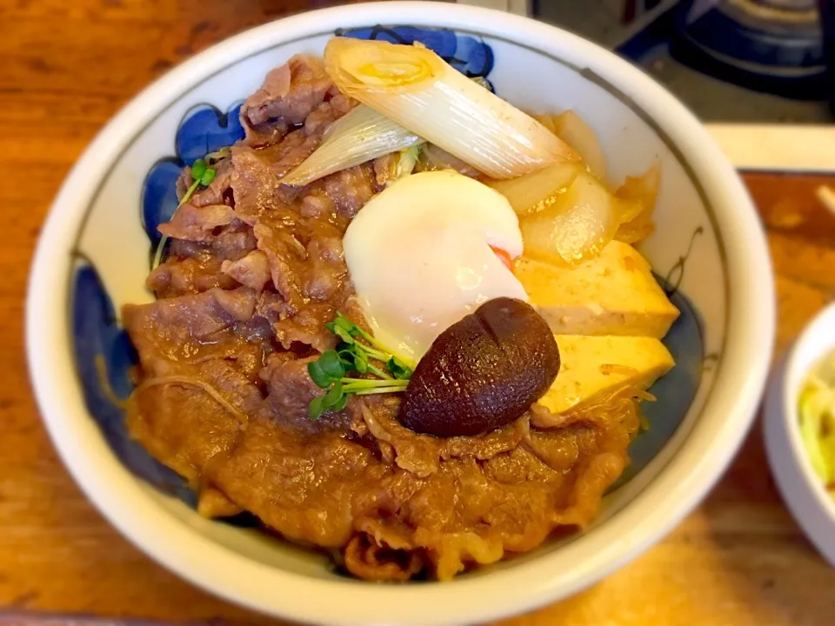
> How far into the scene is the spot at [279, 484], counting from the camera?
26.9 cm
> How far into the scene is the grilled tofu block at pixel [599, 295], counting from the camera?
30.1 cm
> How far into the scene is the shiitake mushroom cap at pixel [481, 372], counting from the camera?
26.4 cm
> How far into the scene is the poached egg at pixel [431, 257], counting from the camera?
29.1 cm
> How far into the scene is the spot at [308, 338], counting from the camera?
28.1 cm
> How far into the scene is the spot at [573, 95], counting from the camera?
32.2 cm
